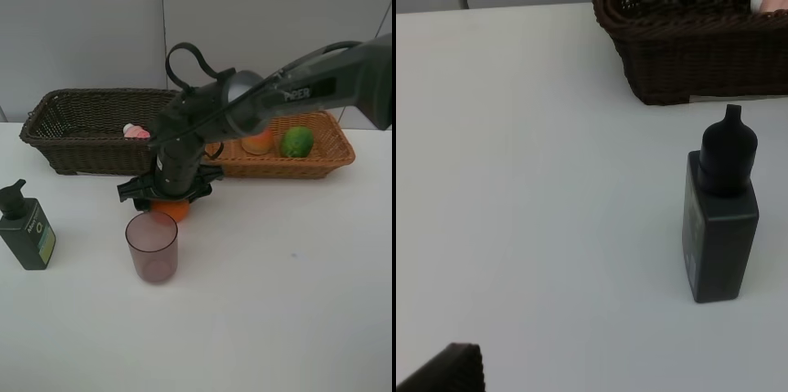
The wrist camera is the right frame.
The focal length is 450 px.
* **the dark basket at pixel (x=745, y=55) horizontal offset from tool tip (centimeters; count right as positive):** 10.9
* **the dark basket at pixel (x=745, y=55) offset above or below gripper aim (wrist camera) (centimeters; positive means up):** 5.2
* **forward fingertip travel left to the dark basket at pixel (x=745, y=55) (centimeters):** 37.0
